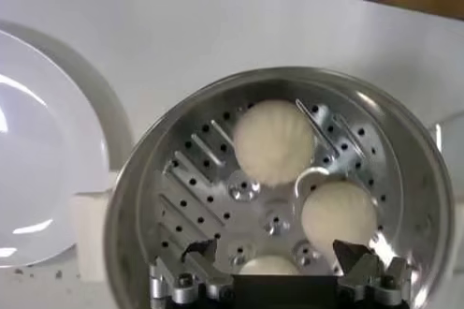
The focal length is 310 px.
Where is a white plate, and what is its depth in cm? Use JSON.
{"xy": [35, 157], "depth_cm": 41.4}
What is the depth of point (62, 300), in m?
0.48
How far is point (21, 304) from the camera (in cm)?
47.8
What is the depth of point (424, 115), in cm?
46.9
